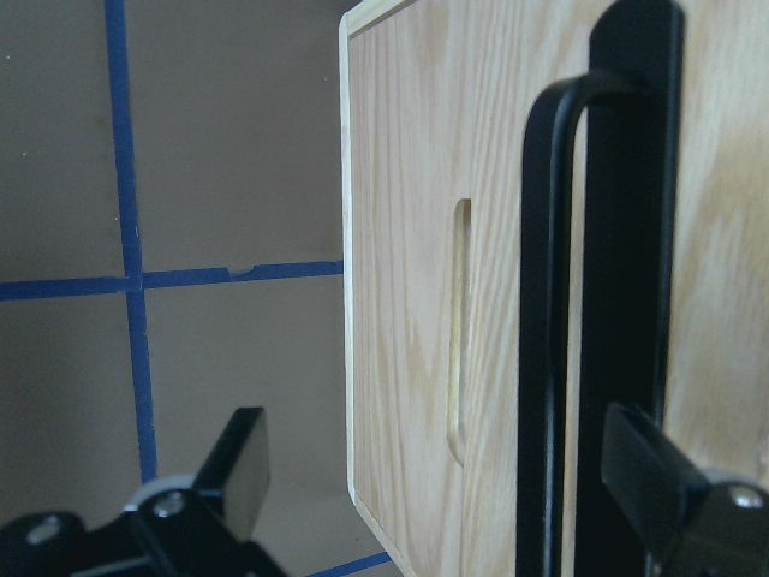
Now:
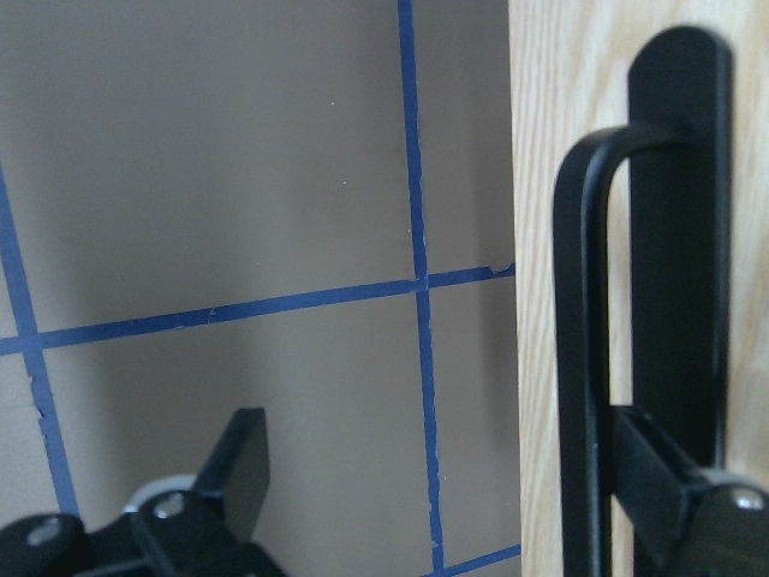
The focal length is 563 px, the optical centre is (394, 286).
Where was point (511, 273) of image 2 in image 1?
[254, 277]
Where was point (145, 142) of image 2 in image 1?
out of view
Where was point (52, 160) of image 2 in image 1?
out of view
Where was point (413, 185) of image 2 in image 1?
[122, 166]
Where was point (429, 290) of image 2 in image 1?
[144, 291]
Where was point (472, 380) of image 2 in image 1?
[204, 399]
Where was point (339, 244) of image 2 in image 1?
[17, 227]
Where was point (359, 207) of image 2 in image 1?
[46, 185]
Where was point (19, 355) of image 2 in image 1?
out of view
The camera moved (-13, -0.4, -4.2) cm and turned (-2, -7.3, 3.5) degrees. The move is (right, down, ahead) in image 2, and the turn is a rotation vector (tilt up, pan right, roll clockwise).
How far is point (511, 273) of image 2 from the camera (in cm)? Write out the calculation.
Match in image 1: (254, 277)
Lens distortion: small
Without the rotation = (254, 277) rotated by (2, 7.3, -3.5) degrees = (327, 264)
Parallax in x = 327 - 511 = -184 px
Pixels from centre = 327 - 394 = -67 px
Depth = (focal length * move right - pixels from centre * move ahead) / parallax = (563 * (-13) - (-67) * (-4.2)) / (-184) = (-7319 - 281.4) / (-184) = -7600.4 / (-184) = 41.3 cm
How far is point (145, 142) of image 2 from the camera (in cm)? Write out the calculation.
Match in image 1: out of view, so can't triangulate
Depth ≈ 32.0 cm
